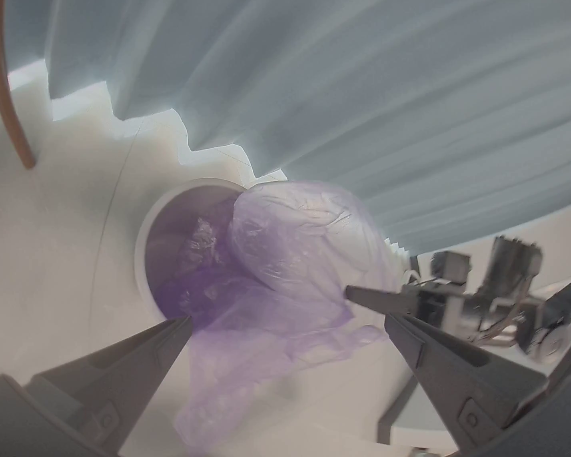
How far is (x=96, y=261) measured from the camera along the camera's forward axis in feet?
0.997

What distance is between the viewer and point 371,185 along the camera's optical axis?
0.722 metres

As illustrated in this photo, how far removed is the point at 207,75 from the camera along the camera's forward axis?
35.1 centimetres

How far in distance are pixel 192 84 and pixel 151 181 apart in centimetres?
24.1

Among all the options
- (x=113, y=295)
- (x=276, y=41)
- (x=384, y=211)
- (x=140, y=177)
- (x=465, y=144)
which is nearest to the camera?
(x=276, y=41)

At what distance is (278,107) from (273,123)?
0.168 ft

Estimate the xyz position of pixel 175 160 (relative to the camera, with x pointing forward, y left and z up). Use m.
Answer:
(0.471, 0.281, 0.171)

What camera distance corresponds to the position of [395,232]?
3.761 ft

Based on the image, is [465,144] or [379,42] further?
[465,144]

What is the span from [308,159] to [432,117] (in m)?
0.387

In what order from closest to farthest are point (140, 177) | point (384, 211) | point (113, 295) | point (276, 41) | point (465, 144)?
1. point (276, 41)
2. point (113, 295)
3. point (140, 177)
4. point (465, 144)
5. point (384, 211)

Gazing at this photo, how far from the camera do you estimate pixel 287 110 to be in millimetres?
469

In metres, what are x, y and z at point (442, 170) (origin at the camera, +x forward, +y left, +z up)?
(0.572, -0.526, 0.186)

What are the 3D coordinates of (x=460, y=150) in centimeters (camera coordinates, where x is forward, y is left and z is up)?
(50.7, -56.0, 24.1)

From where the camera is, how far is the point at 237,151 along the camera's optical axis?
2.010ft

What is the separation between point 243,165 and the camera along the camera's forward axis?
0.635m

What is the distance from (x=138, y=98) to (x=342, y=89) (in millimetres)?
438

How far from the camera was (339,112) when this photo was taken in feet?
1.376

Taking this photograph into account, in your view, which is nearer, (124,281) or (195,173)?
(124,281)

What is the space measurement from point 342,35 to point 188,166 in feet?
1.498

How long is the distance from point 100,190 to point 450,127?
835 millimetres

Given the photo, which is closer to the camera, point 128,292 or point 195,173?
point 128,292

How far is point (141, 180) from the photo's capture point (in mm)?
400
